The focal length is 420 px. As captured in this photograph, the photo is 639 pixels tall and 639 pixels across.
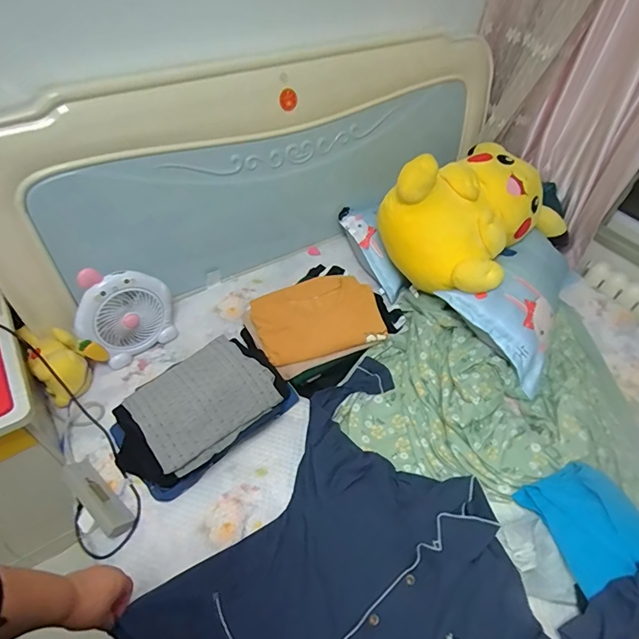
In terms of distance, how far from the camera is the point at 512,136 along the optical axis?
183.3 cm

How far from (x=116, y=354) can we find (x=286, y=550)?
0.75m

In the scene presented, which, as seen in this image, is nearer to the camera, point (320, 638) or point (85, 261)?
point (320, 638)

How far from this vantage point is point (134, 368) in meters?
1.27

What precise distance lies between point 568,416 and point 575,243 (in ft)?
3.18

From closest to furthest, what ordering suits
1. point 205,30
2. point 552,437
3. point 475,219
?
point 205,30 < point 552,437 < point 475,219

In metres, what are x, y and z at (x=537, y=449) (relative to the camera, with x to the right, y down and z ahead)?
(0.578, 0.344, 1.117)

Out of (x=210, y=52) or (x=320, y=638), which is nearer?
(x=320, y=638)

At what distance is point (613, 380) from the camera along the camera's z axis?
54.34 inches

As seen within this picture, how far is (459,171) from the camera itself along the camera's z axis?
52.96 inches

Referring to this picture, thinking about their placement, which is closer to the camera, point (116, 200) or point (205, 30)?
point (205, 30)

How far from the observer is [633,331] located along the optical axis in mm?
1583

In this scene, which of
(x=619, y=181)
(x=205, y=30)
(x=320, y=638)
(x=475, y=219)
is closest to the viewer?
(x=320, y=638)

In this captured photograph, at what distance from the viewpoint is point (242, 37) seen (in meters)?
1.14

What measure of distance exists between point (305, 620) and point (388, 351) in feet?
2.43

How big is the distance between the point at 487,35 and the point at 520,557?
1885mm

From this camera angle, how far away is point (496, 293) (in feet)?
4.16

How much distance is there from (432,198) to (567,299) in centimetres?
79.5

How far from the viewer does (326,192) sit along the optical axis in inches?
61.16

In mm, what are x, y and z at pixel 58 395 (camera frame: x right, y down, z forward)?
(-736, 215, 1188)

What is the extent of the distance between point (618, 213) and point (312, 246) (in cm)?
133.5

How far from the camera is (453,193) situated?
128.5cm

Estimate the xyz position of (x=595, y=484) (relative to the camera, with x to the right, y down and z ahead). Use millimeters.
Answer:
(684, 409, 1046)
